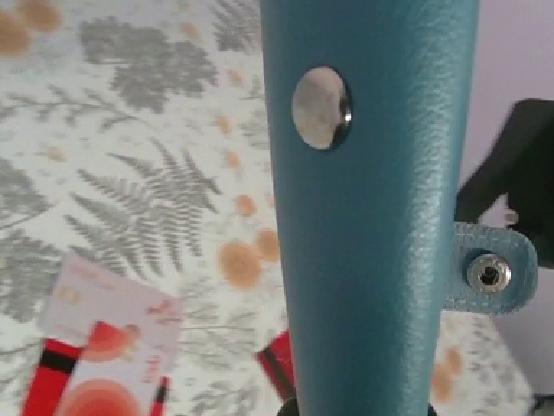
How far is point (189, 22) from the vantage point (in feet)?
1.93

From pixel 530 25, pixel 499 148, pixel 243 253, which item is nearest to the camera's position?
pixel 499 148

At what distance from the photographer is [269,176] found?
1.873 ft

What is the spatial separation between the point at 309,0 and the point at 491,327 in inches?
28.60

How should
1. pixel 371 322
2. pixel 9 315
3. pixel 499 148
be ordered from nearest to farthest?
pixel 371 322 < pixel 499 148 < pixel 9 315

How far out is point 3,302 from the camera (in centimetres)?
37.9

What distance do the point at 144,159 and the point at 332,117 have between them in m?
0.45

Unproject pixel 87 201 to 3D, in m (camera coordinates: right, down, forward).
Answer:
(-0.128, -0.004, 0.442)

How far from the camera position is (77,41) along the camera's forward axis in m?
0.49

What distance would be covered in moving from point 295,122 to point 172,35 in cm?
54.0

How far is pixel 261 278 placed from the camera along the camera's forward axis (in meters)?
0.52

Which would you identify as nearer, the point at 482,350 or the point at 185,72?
the point at 185,72

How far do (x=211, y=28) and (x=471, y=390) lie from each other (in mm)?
450

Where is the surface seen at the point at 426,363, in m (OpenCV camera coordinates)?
(0.014, 0.015, 0.059)

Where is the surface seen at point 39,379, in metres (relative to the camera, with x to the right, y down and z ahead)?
(-0.134, 0.097, 0.372)

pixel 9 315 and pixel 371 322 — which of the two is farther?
pixel 9 315

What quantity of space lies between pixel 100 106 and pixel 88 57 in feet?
0.14

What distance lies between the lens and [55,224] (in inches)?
16.52

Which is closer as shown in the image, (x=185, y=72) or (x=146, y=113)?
(x=146, y=113)

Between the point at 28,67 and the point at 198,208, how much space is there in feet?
0.51

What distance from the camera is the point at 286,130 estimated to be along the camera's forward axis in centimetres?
5.5

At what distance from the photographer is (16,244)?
1.305ft

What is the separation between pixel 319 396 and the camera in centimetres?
6.1
